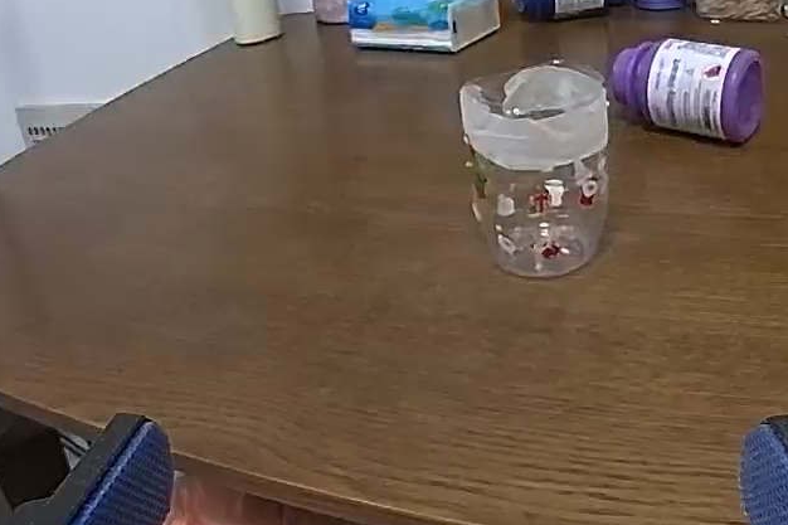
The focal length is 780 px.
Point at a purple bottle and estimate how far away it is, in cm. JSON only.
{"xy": [689, 90], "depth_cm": 49.2}
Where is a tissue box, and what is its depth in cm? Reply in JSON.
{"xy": [423, 10], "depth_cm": 77.0}
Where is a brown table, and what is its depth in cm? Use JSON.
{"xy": [720, 355], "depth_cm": 31.4}
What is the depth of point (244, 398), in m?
0.32
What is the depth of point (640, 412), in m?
0.29
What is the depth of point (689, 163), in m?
0.49
